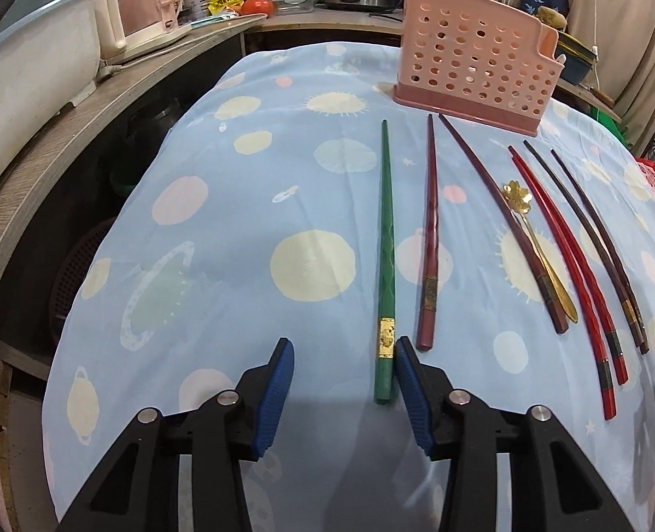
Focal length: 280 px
Do you have the pink perforated plastic utensil holder in sight? Yes or no? -> yes
